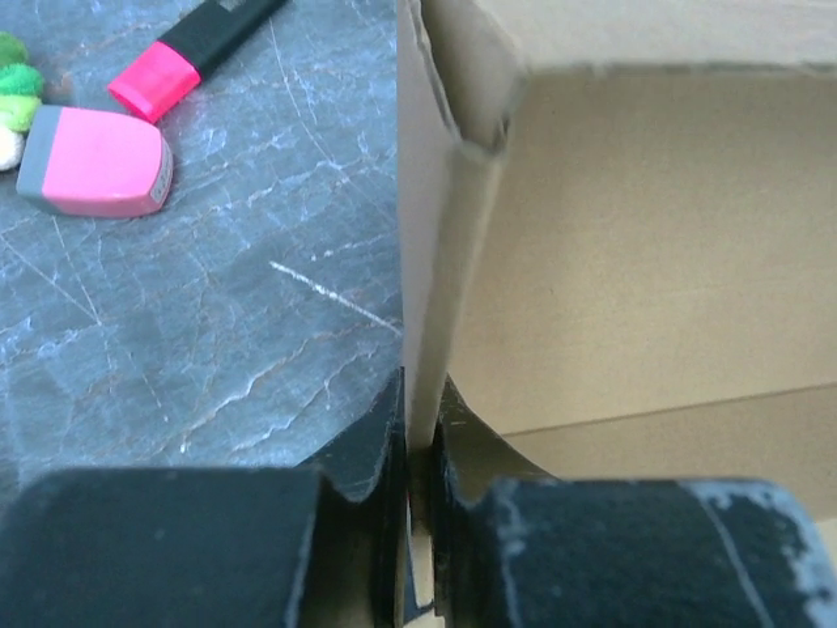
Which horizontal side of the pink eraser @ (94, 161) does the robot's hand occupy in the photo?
Right
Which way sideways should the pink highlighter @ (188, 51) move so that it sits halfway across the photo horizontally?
Right
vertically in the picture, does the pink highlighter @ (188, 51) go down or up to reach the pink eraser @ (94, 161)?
Down
